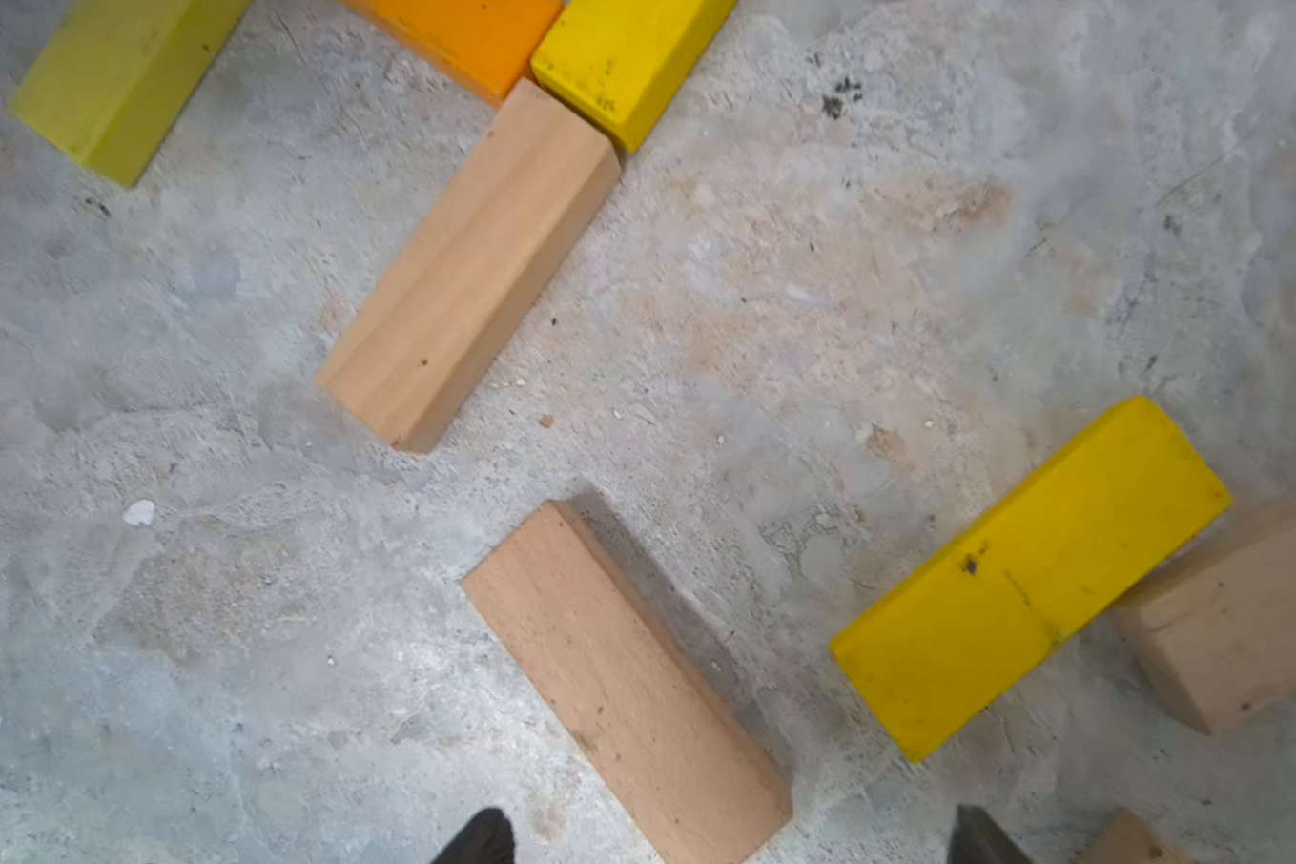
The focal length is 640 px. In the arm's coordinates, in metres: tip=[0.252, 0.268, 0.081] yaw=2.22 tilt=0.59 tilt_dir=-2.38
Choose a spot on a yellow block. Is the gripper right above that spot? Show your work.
Yellow block: at (1113, 504)
Spot straight below the gripper: (740, 733)
Offset right in the image ~ 0.084 m
Offset up in the image ~ 0.049 m
Image right, in the arm's axes = (cos(yaw), sin(yaw)) = (cos(2.22), sin(2.22)) = (-0.605, 0.797)
Image up, in the arm's axes = (-sin(yaw), cos(yaw)) = (-0.797, -0.605)
Move = offset right * image right + offset up * image up = 0.084 * (-0.605, 0.797) + 0.049 * (-0.797, -0.605) = (-0.090, 0.037) m
Goal = tip + move = (0.252, 0.268) + (-0.090, 0.037) = (0.162, 0.305) m
Length of the move = sqrt((-0.090)**2 + 0.037**2) = 0.097 m
Lined up (within 0.02 m)? 0.097 >= 0.02, so no
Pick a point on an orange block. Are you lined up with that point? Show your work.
Orange block: at (452, 0)
Spot straight below the gripper: (740, 733)
Offset right in the image ~ -0.076 m
Offset up in the image ~ 0.173 m
Image right, in the arm's axes = (cos(yaw), sin(yaw)) = (cos(2.22), sin(2.22)) = (-0.605, 0.797)
Image up, in the arm's axes = (-sin(yaw), cos(yaw)) = (-0.797, -0.605)
Move = offset right * image right + offset up * image up = -0.076 * (-0.605, 0.797) + 0.173 * (-0.797, -0.605) = (-0.092, -0.165) m
Goal = tip + move = (0.252, 0.268) + (-0.092, -0.165) = (0.160, 0.103) m
Length of the move = sqrt((-0.092)**2 + (-0.165)**2) = 0.189 m
Lined up (within 0.02 m)? 0.189 >= 0.02, so no
